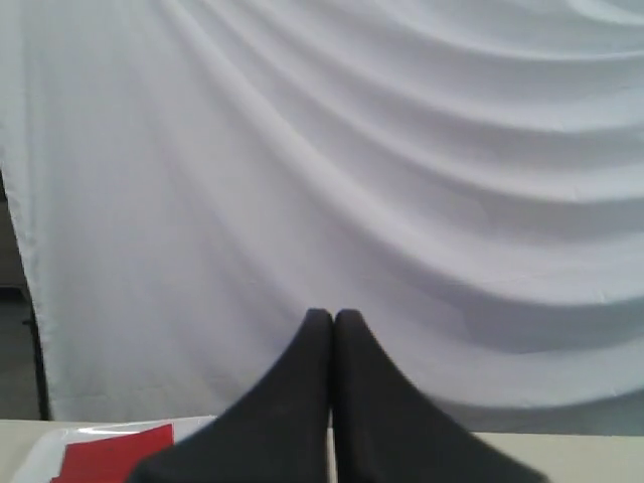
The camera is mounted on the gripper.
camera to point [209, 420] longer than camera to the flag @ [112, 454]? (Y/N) Y
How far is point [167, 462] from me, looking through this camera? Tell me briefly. Point [167, 462] lies at roughly 5.8 cm from the camera.
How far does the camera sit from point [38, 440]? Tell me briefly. The depth of point [38, 440] is 72.1 cm.
